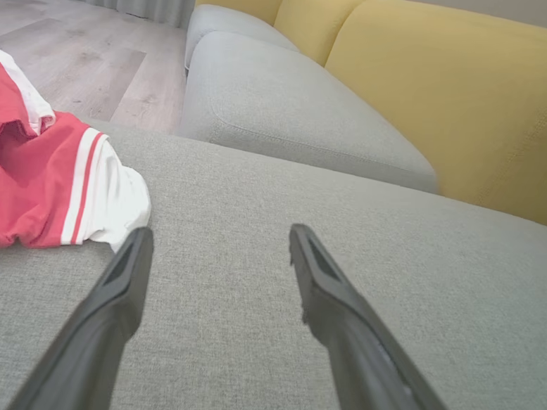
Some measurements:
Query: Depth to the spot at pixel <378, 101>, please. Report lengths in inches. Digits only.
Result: 46.7
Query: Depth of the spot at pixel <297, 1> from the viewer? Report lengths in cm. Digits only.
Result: 224.8
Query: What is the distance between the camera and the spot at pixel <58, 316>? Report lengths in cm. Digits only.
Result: 18.2
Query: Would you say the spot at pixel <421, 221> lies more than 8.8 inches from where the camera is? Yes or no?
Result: Yes
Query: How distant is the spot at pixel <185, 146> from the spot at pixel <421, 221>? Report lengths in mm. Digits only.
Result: 302
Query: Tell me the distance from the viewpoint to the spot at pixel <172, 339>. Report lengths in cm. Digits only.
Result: 19.9
